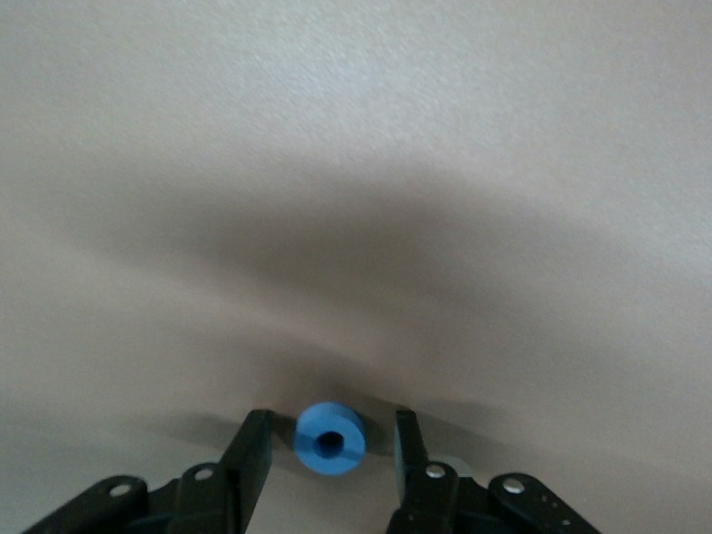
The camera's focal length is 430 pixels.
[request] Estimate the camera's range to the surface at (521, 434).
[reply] 15.8 centimeters
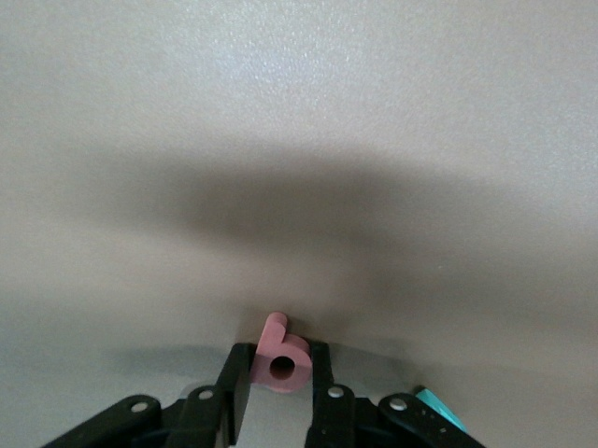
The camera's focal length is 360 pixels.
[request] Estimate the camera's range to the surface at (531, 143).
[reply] 13.3 centimeters
